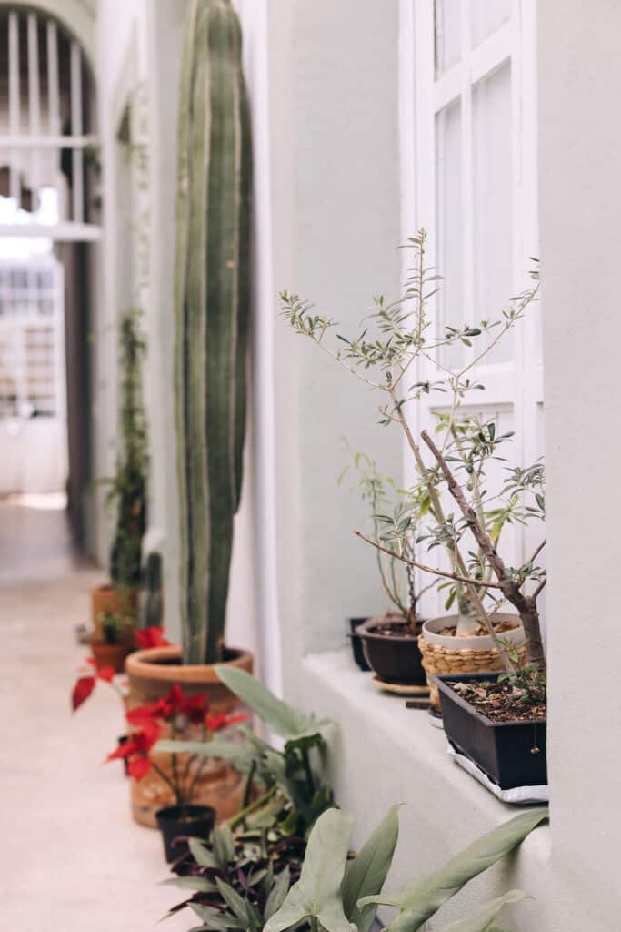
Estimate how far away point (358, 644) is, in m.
2.53
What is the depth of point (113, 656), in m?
5.40
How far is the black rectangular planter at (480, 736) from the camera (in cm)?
161.7
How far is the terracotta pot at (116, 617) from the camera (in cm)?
564.8
